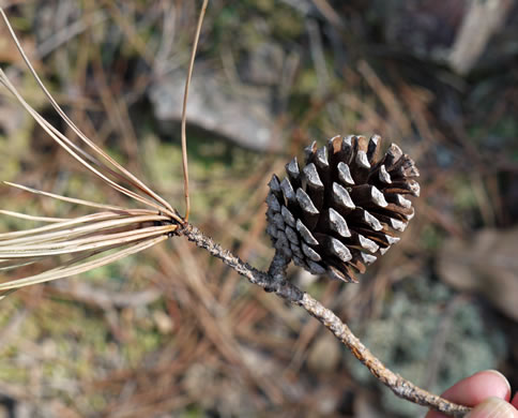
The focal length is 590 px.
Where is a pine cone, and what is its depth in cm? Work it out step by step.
Pixel: (341, 206)
Edges: (277, 249), (410, 159)
Apparent span = √((410 − 277)² + (249 − 159)²) = 161 px
Real span ≈ 4.9 cm
Distance = focal length × real span / apparent span = 590 × 4.9 / 161 = 18.0 cm
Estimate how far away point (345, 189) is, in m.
0.18
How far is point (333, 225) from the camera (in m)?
0.18
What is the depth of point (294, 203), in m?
0.18
